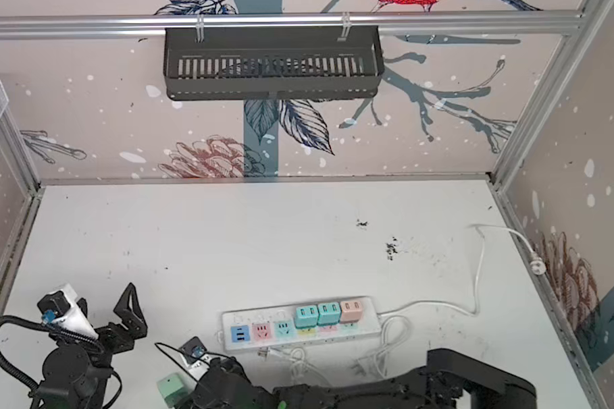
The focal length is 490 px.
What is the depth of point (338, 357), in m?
0.920
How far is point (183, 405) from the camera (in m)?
0.748
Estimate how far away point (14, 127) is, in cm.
114.4
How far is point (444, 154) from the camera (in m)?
1.225
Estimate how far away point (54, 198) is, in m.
1.219
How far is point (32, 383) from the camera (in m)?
0.597
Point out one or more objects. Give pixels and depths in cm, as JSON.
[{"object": "black wire basket", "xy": [202, 64], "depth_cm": 95.6}]
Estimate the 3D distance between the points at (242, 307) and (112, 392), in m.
0.326
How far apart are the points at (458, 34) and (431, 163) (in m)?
0.351
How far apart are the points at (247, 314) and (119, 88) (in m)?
0.567
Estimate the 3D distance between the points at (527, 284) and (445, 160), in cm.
35.7
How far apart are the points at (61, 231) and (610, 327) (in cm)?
113.3
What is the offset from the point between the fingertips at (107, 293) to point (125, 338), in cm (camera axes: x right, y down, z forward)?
4.7, 5.7, -7.7
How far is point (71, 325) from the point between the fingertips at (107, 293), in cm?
11.3
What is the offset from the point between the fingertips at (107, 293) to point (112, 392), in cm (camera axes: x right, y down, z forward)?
2.6, 14.1, -6.8
